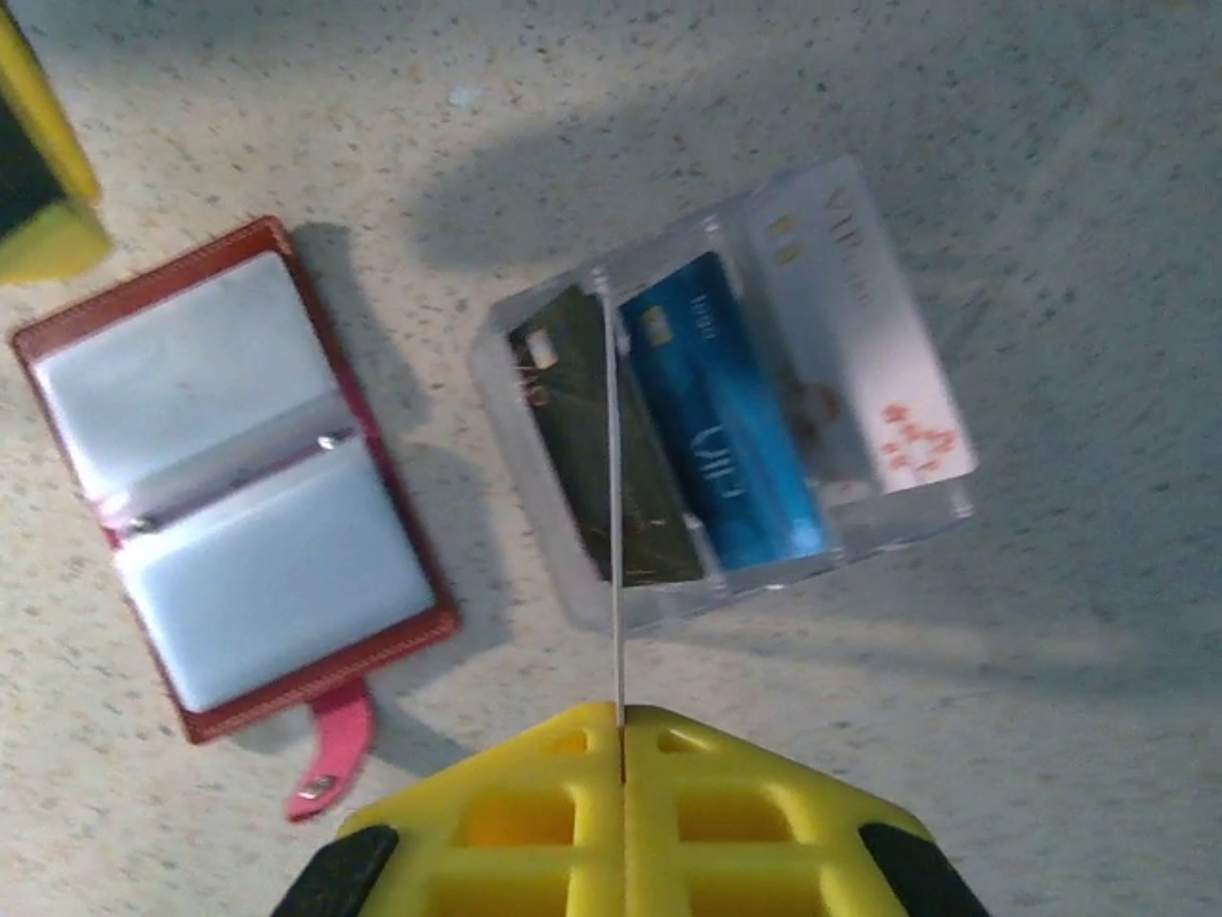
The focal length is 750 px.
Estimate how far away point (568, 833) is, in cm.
7.1
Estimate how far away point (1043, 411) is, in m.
0.252
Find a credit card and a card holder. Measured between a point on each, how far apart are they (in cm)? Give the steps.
Credit card: pixel (711, 400), depth ≈ 21.1 cm
Card holder: pixel (205, 409), depth ≈ 25.3 cm
Gap across the image ≈ 16.7 cm
Depth gap = 25.3 - 21.1 = 4.2 cm
Distance = sqrt(gap across the image^2 + depth gap^2) = sqrt(16.7^2 + 4.2^2) = 17.2 cm
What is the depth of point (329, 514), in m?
0.253
